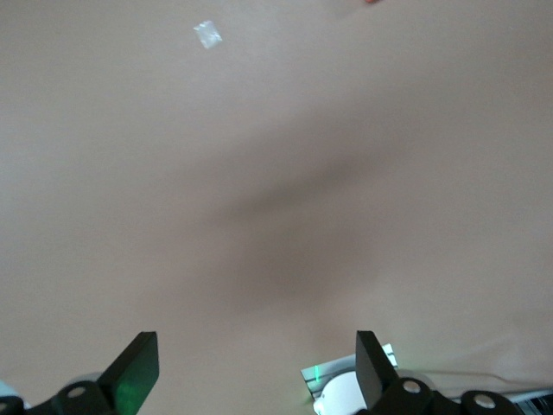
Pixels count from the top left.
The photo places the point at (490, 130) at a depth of 20.4 inches.
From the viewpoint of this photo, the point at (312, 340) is 26.2 inches away.
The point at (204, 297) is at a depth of 24.5 inches.
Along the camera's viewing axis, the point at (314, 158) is 20.8 inches out.
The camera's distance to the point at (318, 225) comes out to 22.5 inches.
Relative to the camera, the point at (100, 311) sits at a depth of 24.8 inches.
